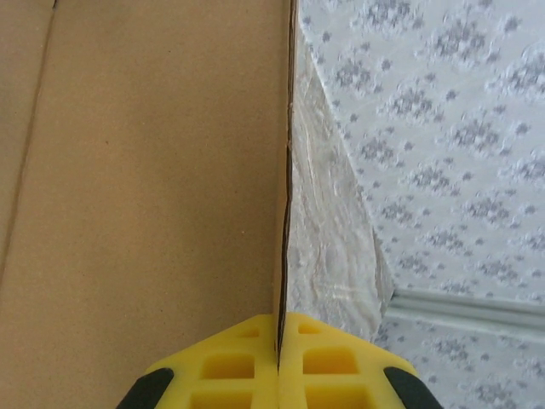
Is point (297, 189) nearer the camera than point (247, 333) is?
nope
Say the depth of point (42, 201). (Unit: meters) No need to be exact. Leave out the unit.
0.19
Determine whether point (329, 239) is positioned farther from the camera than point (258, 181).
yep
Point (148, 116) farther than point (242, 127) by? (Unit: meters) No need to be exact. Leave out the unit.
0.03
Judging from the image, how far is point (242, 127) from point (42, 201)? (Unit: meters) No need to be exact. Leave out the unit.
0.13
